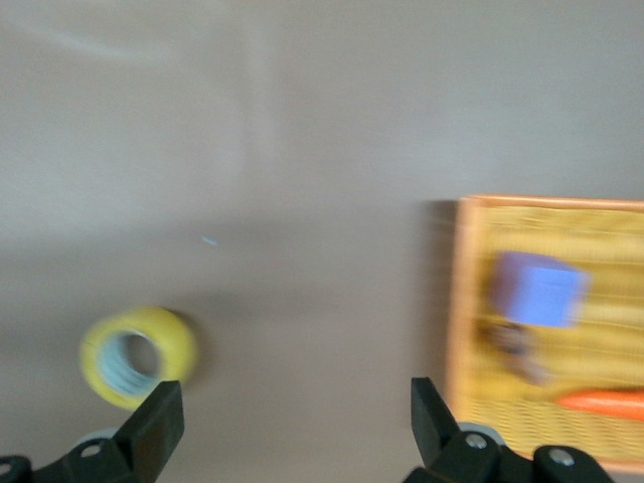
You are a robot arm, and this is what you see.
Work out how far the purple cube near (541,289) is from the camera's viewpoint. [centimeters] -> Roughly 39.2 cm.
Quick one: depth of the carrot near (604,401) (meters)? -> Roughly 0.450 m.
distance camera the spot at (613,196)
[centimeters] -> Roughly 43.8 cm.
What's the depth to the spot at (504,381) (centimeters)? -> Roughly 46.2 cm.
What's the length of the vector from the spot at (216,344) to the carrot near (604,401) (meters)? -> Roughly 0.465 m.
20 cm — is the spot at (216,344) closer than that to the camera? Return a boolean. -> False
